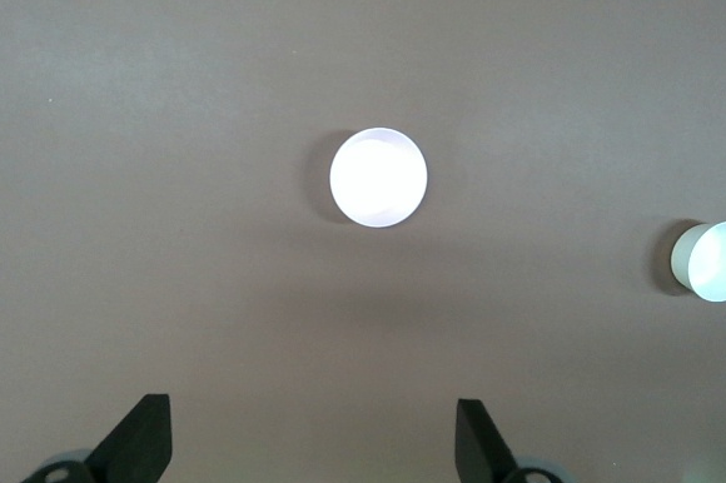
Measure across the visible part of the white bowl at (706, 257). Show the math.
Actual span ≈ 10.8 cm
Edges: (705, 224), (705, 299)
Span in the image = 299 - 224 = 75 px
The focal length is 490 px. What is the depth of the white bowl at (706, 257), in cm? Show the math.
Distance from the camera = focal length · actual span / span in the image = 490 · 10.8 / 75 = 70.6 cm
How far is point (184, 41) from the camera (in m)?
0.570
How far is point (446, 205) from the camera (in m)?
0.657
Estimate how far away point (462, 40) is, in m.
0.621
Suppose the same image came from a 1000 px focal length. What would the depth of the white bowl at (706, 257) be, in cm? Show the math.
Distance from the camera = focal length · actual span / span in the image = 1000 · 10.8 / 75 = 144.0 cm
